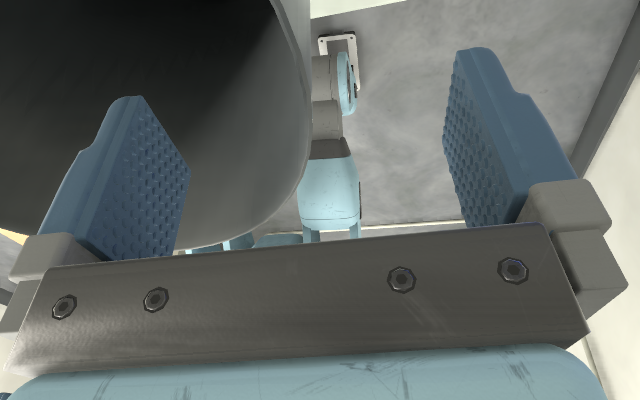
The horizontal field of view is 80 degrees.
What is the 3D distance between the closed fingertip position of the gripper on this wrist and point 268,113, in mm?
149

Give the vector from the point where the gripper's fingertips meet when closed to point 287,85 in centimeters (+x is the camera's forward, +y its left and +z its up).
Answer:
(12.4, 1.6, 4.9)

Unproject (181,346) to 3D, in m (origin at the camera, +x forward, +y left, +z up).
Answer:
(0.062, 0.023, -0.024)

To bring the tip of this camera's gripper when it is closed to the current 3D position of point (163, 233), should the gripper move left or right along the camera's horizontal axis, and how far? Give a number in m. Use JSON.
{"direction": "left", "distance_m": 0.045}

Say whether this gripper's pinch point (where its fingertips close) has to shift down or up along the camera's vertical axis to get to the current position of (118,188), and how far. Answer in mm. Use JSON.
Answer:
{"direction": "down", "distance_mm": 24}

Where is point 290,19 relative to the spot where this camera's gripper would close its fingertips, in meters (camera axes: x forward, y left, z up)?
(-0.004, 0.004, 0.032)

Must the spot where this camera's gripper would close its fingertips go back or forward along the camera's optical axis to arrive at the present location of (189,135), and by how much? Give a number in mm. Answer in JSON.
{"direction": "forward", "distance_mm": 184}

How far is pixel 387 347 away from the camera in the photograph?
2.27 inches

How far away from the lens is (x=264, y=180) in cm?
23.7

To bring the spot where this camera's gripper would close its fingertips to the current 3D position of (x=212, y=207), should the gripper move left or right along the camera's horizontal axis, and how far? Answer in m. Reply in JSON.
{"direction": "left", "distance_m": 0.069}

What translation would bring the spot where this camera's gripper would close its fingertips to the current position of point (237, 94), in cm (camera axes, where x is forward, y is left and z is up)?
(19.0, 6.4, 6.1)

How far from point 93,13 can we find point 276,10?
1.015 ft

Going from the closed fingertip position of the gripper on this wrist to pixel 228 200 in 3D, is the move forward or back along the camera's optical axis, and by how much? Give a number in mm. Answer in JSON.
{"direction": "forward", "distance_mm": 130}

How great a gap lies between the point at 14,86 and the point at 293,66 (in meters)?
0.21

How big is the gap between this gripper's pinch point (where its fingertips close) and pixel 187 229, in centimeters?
16.7

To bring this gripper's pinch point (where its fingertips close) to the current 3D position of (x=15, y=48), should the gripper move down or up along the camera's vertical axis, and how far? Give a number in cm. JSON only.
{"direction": "up", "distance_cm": 8.5}

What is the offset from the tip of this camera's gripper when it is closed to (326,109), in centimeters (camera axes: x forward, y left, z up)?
(68.8, -2.0, 16.7)

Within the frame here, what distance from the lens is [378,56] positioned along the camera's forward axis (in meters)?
1.30

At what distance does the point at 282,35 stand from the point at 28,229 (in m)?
0.23

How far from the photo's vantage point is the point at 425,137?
1598 mm
